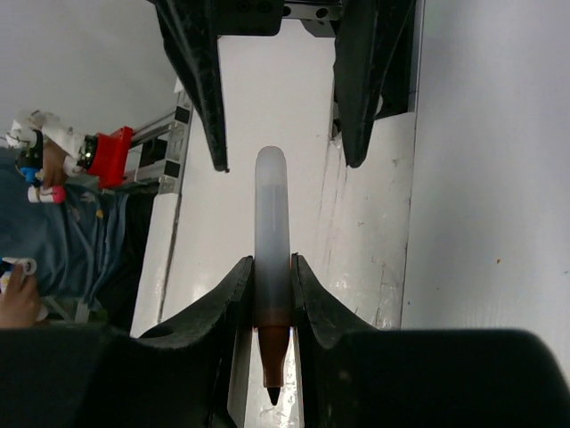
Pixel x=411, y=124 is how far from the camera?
Approximately 34 centimetres.
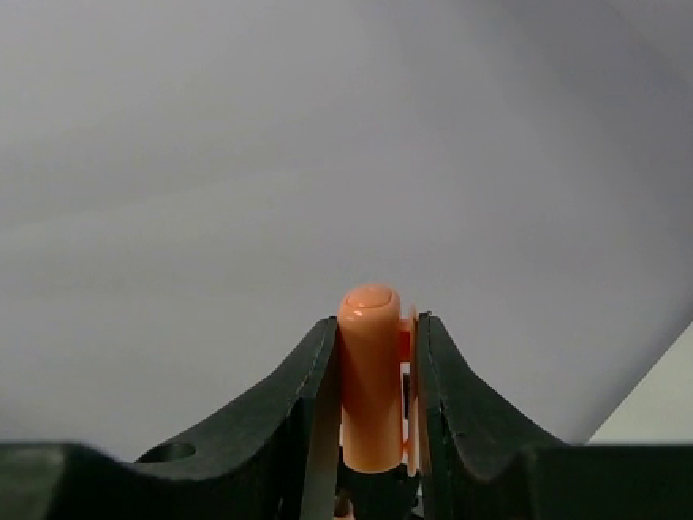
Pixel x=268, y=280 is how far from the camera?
Approximately 73 centimetres.
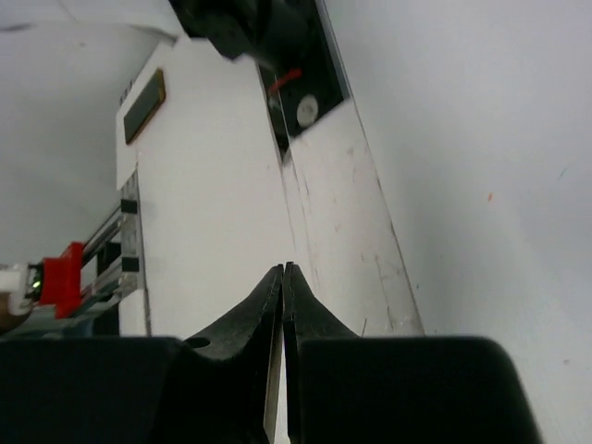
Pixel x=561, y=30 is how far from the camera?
Approximately 22 centimetres.
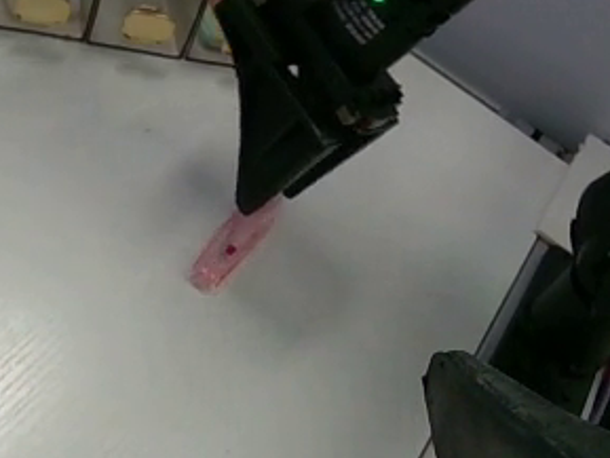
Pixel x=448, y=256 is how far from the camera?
Approximately 64 centimetres.
